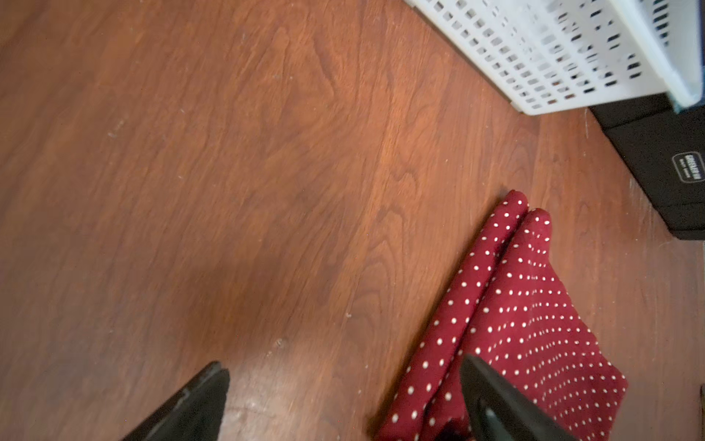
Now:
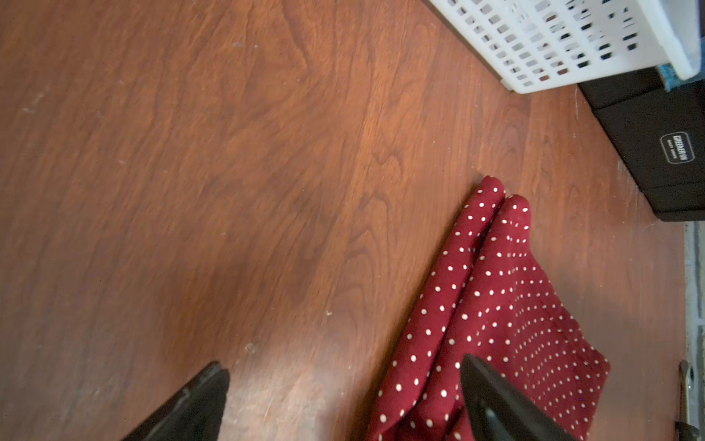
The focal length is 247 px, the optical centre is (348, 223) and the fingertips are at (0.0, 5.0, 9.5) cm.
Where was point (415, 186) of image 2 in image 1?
[428, 201]
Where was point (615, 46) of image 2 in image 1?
[619, 75]
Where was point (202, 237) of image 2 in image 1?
[242, 243]
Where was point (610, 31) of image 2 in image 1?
[613, 61]
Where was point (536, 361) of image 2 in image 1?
[553, 369]
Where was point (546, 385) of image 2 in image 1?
[562, 394]
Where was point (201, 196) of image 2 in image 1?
[242, 207]
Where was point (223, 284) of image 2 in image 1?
[258, 285]
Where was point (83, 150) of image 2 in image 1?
[151, 167]
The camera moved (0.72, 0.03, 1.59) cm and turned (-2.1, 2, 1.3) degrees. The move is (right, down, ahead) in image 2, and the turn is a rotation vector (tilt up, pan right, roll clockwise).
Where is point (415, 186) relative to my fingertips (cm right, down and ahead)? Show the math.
Same point in image 1: (428, 201)
Lens distortion: small
Corrected for the turn = (428, 201) rotated by (2.1, -2, -1.3) degrees = (418, 190)
Parallax in y = 190 - 186 = 4 px, too small to triangulate
Estimated depth: about 18.4 cm
Right of the camera: about 5.0 cm
Down from the camera: about -2.5 cm
From the fingertips = (right, down, depth) - fingertips = (5.0, -2.5, 18.4) - (0.0, 5.0, 9.5) = (5.0, -7.5, 8.9) cm
Is that point where the fingertips would close? no
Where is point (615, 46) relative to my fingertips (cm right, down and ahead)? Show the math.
Same point in image 1: (619, 75)
Lens distortion: small
Corrected for the turn = (619, 75) rotated by (2.1, -2, -1.3) degrees = (603, 62)
Parallax in y = 62 - 46 = 16 px
Pixels from centre = 62 - 223 = -161 px
Depth = (focal length * move down - pixels from centre * move ahead) / parallax = (247 * 0.03 - (-161) * 1.59) / 16 = (7.41 - (-255.99)) / 16 = 263.4 / 16 = 16.5 cm
Right of the camera: about 17.9 cm
Down from the camera: about -11.2 cm
From the fingertips = (right, down, depth) - fingertips = (17.9, -11.2, 16.5) - (0.0, 5.0, 9.5) = (17.9, -16.2, 7.0) cm
Is that point where the fingertips would close? no
